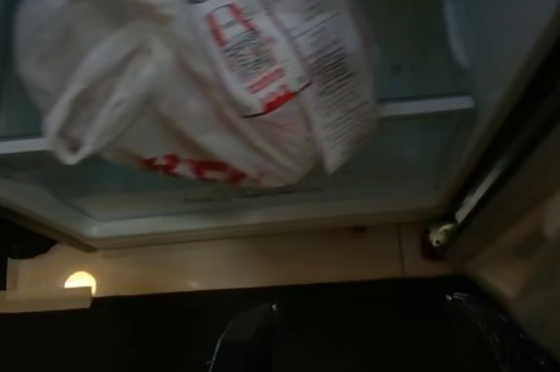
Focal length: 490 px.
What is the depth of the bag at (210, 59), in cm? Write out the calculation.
Real size ≈ 22.7 cm
Endpoints: (15, 59), (371, 59)
Apparent size = 371 - 15 = 356 px
Distance = focal length × real size / apparent size = 490 × 22.7 / 356 = 31.2 cm
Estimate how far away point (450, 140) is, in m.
0.502
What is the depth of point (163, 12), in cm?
27.4
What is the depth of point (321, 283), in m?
0.709
